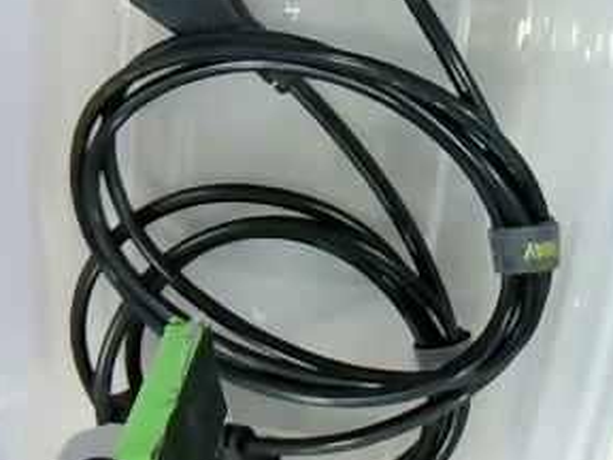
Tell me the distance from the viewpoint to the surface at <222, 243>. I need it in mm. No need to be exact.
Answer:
271 mm
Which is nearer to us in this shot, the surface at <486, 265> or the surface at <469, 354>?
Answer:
the surface at <469, 354>
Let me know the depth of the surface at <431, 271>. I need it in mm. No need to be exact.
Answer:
267 mm
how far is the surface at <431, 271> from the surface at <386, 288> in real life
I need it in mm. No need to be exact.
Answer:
17 mm
